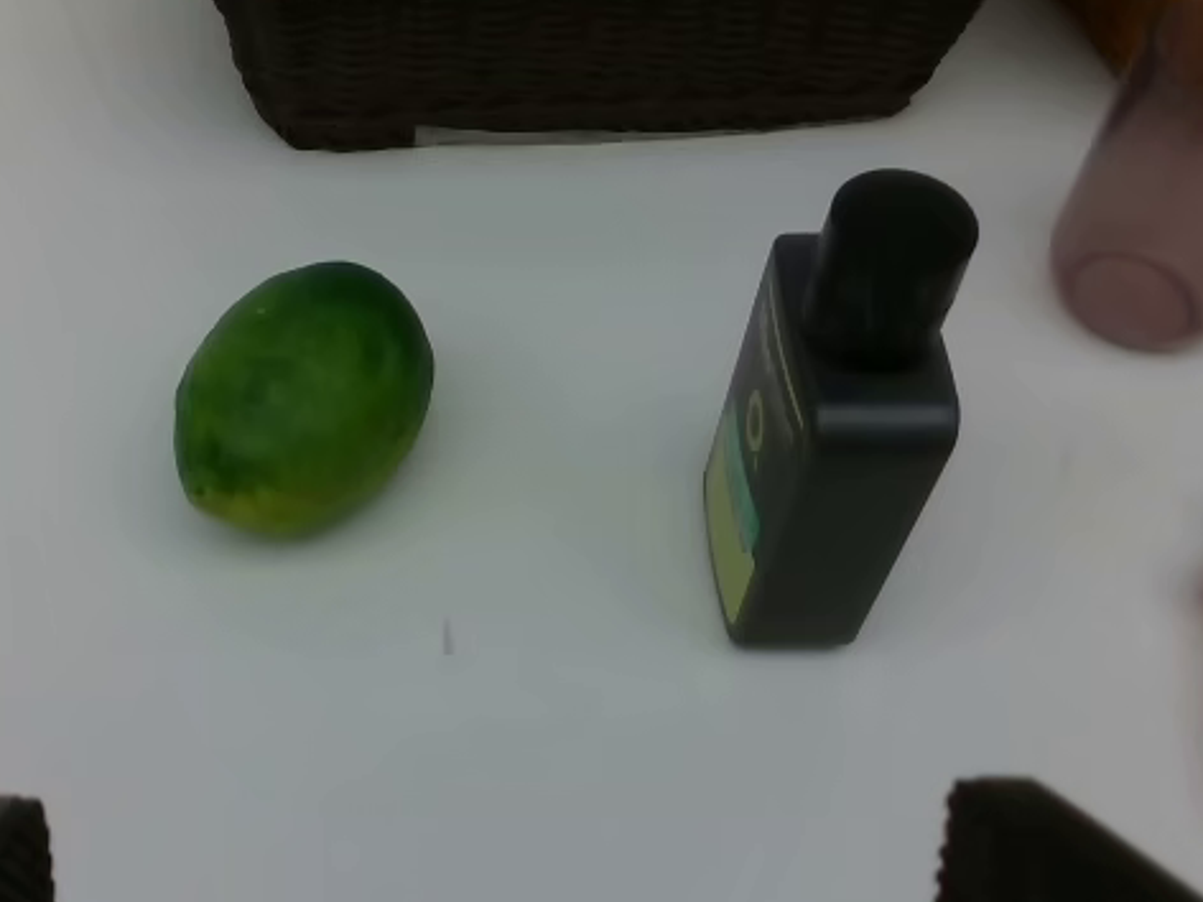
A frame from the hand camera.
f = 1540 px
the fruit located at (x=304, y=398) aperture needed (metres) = 0.063
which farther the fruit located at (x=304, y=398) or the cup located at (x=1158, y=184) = cup
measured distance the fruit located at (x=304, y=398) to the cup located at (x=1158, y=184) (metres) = 0.259
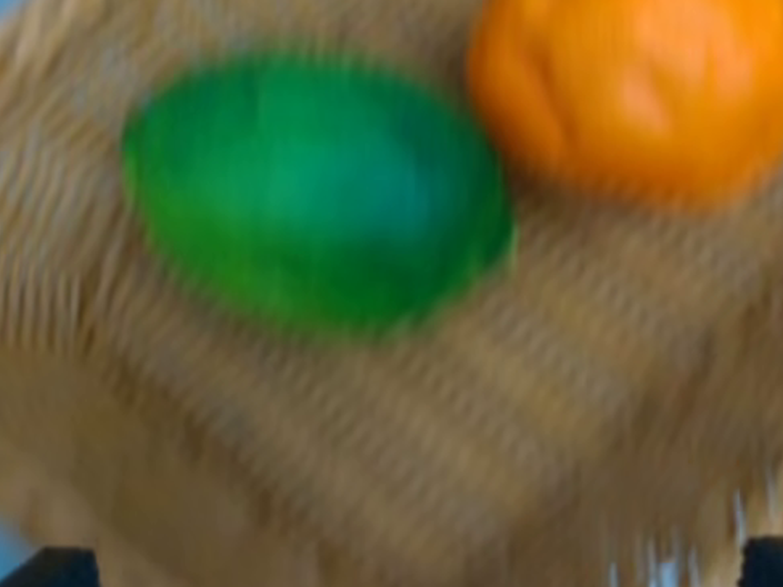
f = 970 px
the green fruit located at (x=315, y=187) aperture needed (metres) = 0.058
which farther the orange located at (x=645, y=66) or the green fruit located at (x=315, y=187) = green fruit
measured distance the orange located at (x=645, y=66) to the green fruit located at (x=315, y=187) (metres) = 0.069
